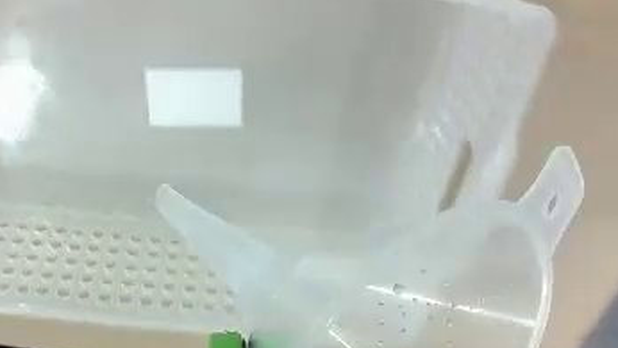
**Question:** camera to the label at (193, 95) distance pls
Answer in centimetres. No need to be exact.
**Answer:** Roughly 34 cm.

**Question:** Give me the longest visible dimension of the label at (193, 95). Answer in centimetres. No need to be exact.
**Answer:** 5 cm, roughly.

